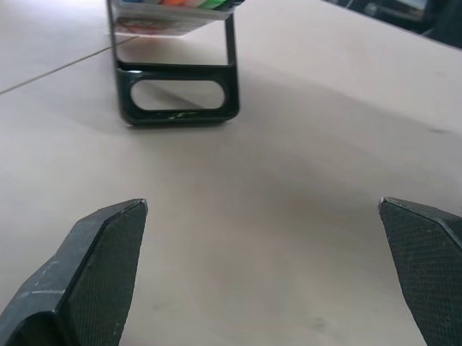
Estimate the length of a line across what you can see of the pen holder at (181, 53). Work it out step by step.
Real size ≈ 7.3 cm
Edge pixels: (113, 58), (235, 50)
Apparent size = sqrt((235 - 113)^2 + (58 - 50)^2) = 122 px
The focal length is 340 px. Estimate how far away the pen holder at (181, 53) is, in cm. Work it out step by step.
Distance from the camera = focal length * real size / apparent size = 340 * 7.3 / 122 = 20.3 cm
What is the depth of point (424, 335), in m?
0.079
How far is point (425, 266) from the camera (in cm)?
7.8
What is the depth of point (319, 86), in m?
0.291
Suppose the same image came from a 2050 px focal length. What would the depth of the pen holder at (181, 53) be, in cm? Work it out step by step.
Distance from the camera = focal length * real size / apparent size = 2050 * 7.3 / 122 = 122.7 cm
